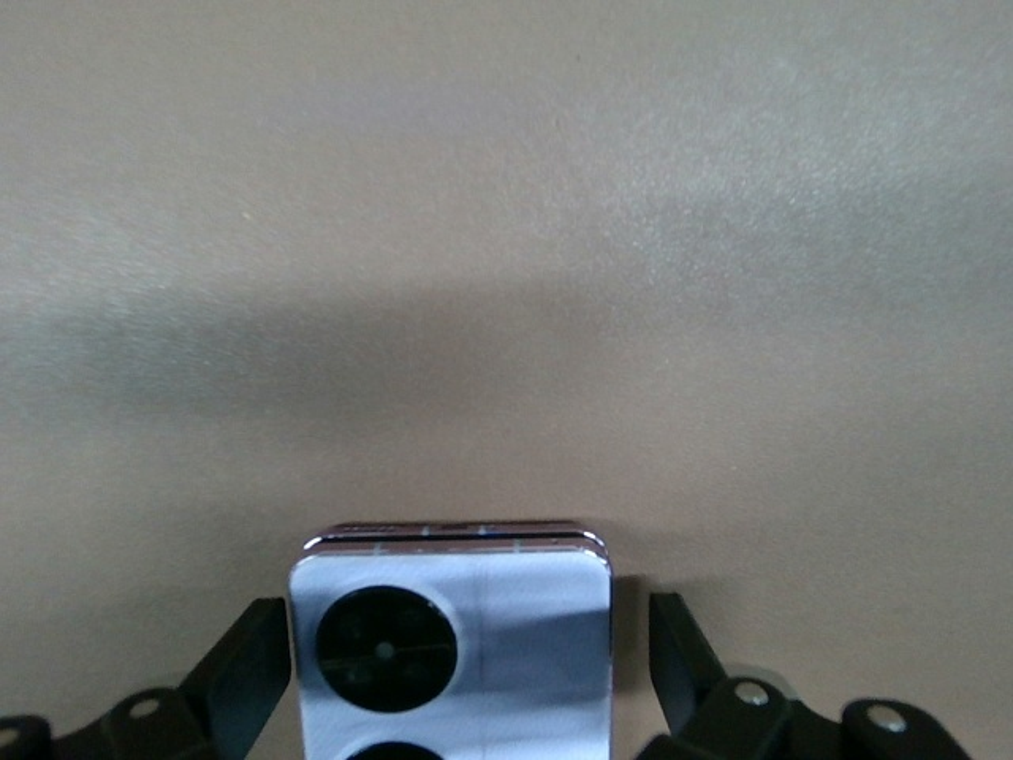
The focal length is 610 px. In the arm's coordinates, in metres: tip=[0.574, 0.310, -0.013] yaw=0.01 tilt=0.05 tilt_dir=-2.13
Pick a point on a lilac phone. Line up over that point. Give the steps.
Lilac phone: at (451, 642)
Spot straight below the gripper: (469, 605)
Error right in the picture ≈ -0.002 m
Error up in the picture ≈ 0.006 m (measured parallel to the ground, though from here the point appears below the landing spot)
Picture right, in the arm's axes = (cos(yaw), sin(yaw)) = (cos(0.01), sin(0.01)) = (1.000, 0.010)
Picture up, in the arm's axes = (-sin(yaw), cos(yaw)) = (-0.010, 1.000)
Move = error right * picture right + error up * picture up = -0.002 * (1.000, 0.010) + 0.006 * (-0.010, 1.000) = (-0.002, 0.006) m
Goal = tip + move = (0.574, 0.310) + (-0.002, 0.006) = (0.572, 0.316) m
Distance to move = sqrt((-0.002)^2 + 0.006^2) = 0.006 m
Already lined up (within 0.02 m)? 0.006 < 0.02, so yes
